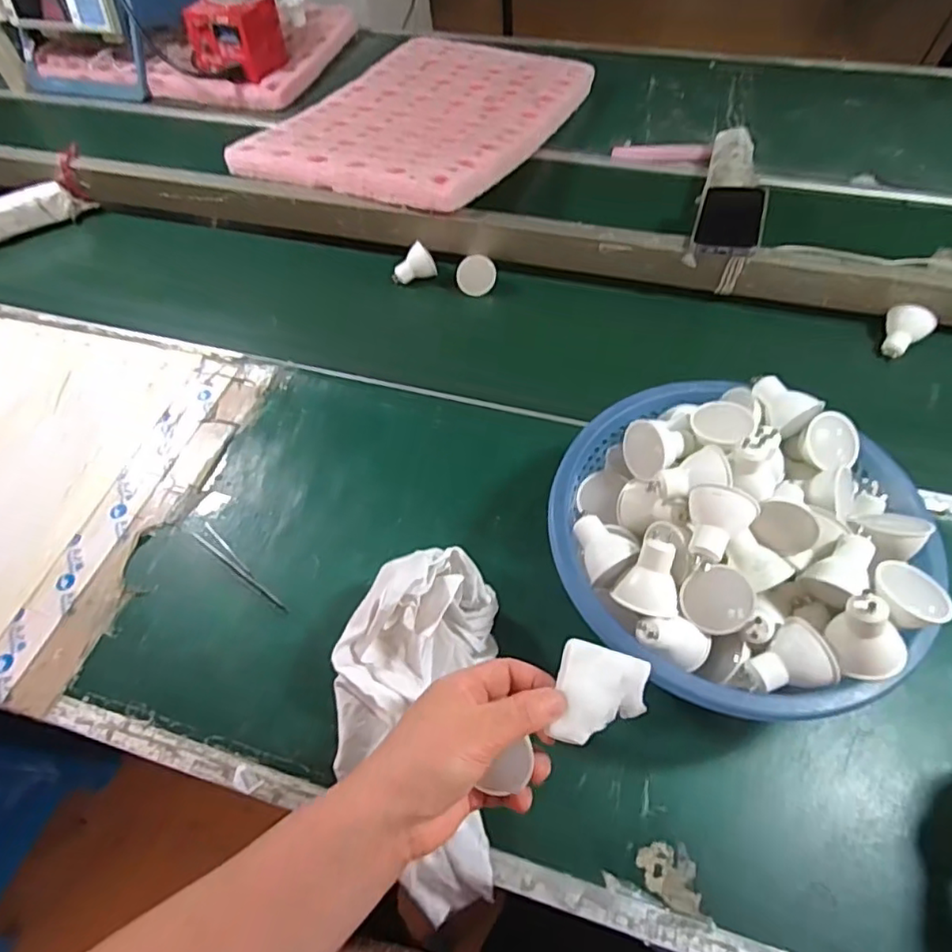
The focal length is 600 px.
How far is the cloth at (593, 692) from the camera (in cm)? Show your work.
Edges: (594, 644), (576, 745)
True span across the line of sight ≈ 6.1 cm
Span in pixels = √((594 − 576)² + (745 − 644)²) = 103 px
Depth = focal length × true span ÷ span in pixels = 600 × 6.1 ÷ 103 = 35.5 cm
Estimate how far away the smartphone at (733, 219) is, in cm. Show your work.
Edges: (696, 219), (764, 219)
True span across the line of sight ≈ 8.0 cm
Span in pixels = 764 − 696 = 68 px
Depth = focal length × true span ÷ span in pixels = 600 × 8.0 ÷ 68 = 70.6 cm
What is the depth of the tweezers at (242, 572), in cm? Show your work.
Edges: (199, 528), (284, 612)
True span across the line of sight ≈ 11.1 cm
Span in pixels = √((284 − 199)² + (612 − 528)²) = 120 px
Depth = focal length × true span ÷ span in pixels = 600 × 11.1 ÷ 120 = 55.5 cm
